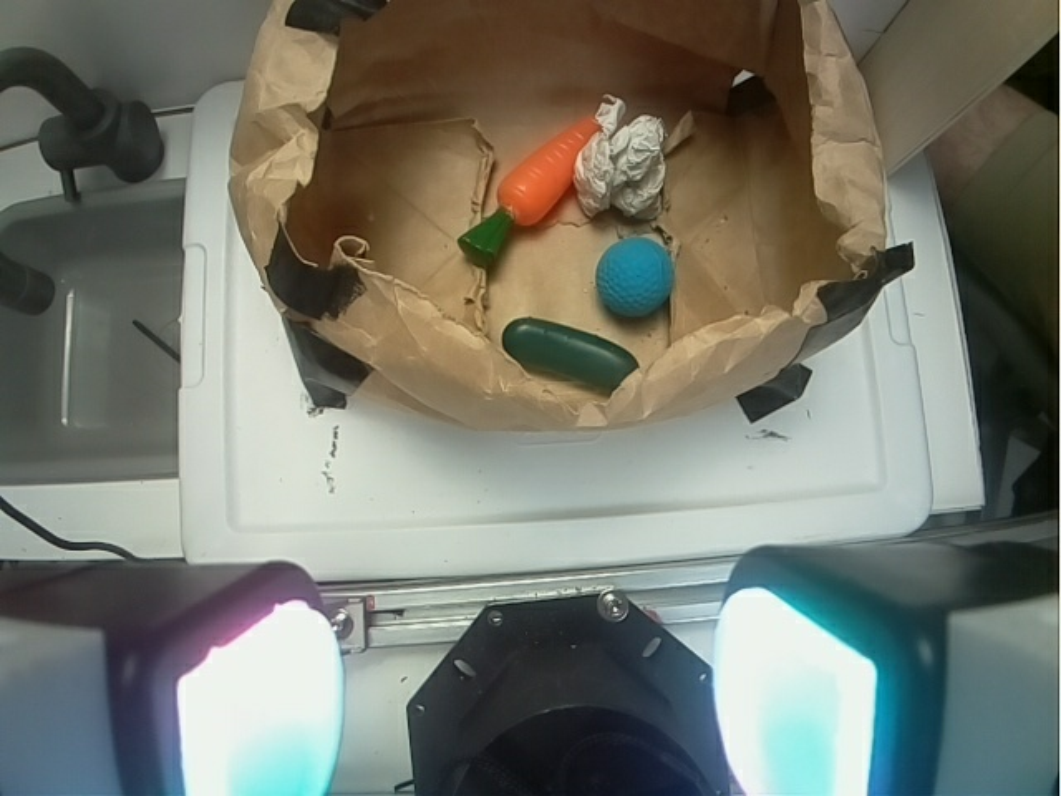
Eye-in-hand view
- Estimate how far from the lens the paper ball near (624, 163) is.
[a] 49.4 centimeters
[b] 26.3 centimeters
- b
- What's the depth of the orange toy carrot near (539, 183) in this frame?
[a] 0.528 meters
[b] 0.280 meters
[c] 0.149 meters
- b
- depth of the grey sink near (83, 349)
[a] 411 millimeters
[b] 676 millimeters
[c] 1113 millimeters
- a
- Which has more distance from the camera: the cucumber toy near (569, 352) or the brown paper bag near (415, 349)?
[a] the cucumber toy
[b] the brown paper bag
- a
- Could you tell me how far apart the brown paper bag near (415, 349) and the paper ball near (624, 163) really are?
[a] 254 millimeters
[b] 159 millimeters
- b
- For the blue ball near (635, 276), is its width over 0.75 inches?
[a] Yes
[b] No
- a
